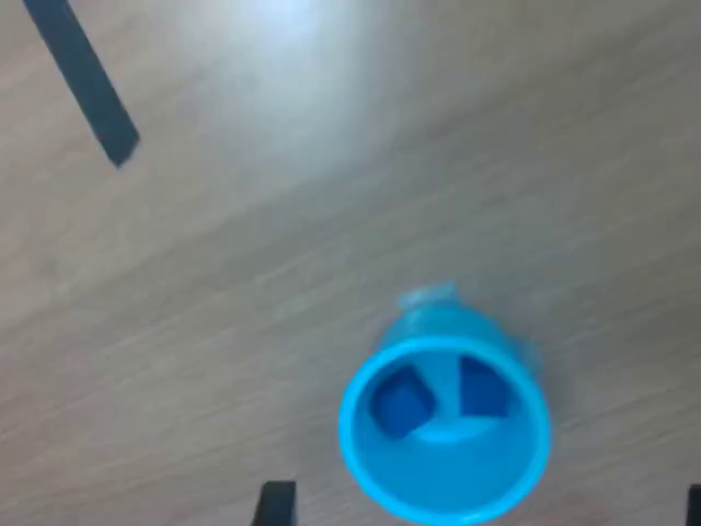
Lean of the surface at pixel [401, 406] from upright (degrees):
83 deg
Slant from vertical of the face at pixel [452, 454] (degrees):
3 deg
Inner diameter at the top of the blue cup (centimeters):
9.3 centimetres
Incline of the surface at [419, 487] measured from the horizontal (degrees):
90 deg
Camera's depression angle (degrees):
71 deg
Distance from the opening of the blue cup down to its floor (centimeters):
6.4 centimetres
